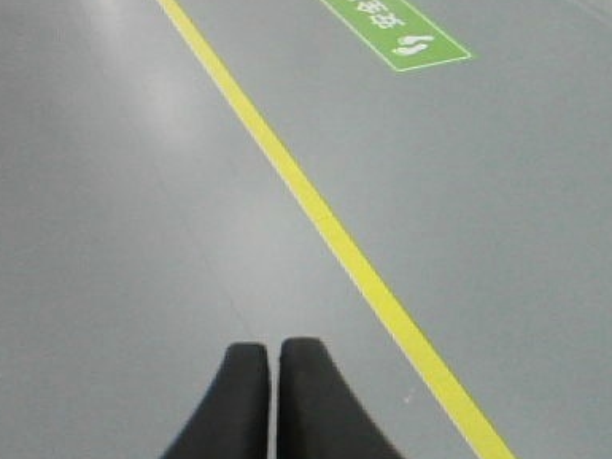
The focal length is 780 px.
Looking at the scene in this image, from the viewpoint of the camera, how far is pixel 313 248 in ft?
5.243

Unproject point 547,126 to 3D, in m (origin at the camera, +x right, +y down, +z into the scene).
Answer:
(0.610, -0.263, 2.007)

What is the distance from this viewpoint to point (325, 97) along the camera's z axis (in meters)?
2.057

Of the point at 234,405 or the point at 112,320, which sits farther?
the point at 112,320

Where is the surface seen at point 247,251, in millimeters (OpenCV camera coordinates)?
(-119, 45, 1582)

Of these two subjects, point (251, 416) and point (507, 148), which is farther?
point (507, 148)

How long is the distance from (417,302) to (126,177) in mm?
709

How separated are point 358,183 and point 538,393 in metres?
0.630

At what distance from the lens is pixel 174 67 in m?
2.133

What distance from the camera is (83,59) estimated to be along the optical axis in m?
2.139

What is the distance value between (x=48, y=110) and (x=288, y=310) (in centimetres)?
89.5

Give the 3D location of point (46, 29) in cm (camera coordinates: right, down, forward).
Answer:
(-76.0, -58.9, 226.2)

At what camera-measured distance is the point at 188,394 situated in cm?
130.6

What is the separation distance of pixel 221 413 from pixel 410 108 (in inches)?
78.51

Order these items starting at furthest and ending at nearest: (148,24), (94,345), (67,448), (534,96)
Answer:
(148,24), (534,96), (94,345), (67,448)

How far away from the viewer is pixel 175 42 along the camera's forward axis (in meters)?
2.240

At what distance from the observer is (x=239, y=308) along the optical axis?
4.790ft

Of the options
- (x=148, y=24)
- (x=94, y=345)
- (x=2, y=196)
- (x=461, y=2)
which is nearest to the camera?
(x=94, y=345)

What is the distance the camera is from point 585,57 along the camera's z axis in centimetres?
231.0

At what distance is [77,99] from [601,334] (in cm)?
134.4

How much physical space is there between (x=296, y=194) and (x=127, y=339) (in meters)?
0.529

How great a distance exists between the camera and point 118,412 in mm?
1272
